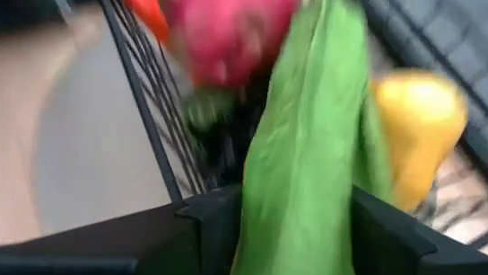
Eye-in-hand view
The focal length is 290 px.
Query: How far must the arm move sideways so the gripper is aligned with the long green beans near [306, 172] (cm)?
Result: right 0.6
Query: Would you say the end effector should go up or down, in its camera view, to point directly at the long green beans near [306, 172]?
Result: up
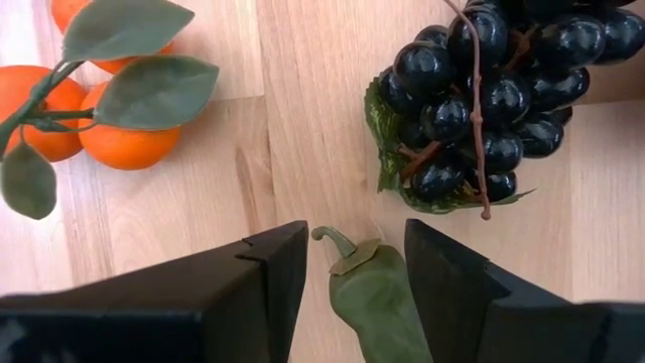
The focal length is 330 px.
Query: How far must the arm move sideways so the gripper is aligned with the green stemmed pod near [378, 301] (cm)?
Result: right 1.2
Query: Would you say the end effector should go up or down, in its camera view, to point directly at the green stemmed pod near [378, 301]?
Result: down
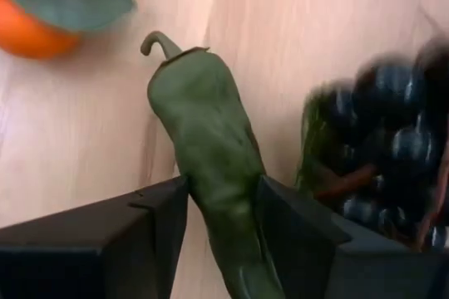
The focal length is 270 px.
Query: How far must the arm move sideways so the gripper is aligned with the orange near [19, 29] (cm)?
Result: left 7.7
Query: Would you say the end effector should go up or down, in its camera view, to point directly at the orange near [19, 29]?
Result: up
